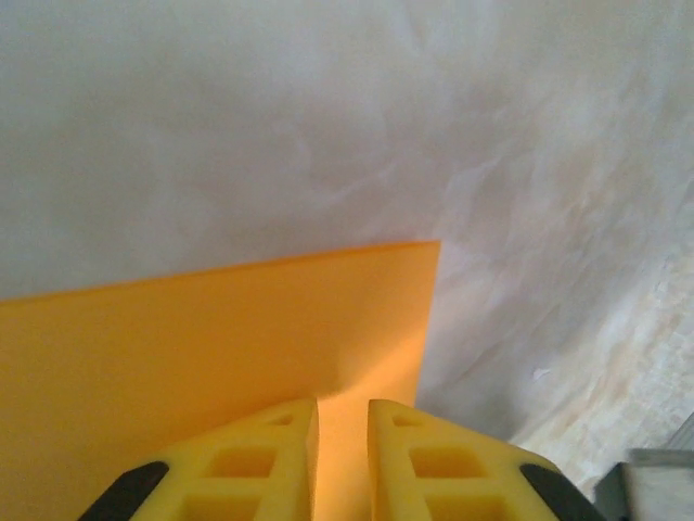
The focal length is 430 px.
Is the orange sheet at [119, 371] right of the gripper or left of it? Left
